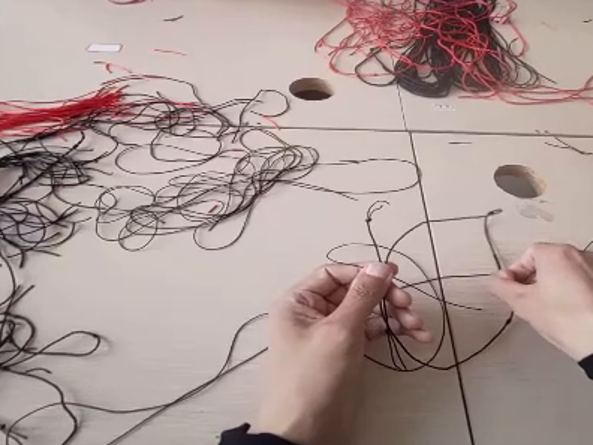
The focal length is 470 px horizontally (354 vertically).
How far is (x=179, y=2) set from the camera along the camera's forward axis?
2.064 feet

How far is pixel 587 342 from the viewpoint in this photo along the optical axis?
263mm

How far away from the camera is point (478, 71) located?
1.727 ft

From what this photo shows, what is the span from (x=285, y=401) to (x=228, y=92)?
15.73 inches

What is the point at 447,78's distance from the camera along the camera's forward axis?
51.9 cm

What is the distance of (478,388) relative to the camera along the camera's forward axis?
1.065ft

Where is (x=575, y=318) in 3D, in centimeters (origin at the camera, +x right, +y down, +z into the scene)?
(16.2, 7.3, 26.9)

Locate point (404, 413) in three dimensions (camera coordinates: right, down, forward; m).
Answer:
(0.070, 0.152, 0.316)

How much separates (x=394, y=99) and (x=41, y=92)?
372 mm

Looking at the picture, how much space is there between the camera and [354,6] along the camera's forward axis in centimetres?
62.8

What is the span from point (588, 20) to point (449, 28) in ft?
0.851

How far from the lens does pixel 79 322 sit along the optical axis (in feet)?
1.206

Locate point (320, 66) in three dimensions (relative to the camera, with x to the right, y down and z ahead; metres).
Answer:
(0.028, -0.248, 0.538)

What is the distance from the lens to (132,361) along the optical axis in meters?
0.351

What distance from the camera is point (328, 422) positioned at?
0.281 m
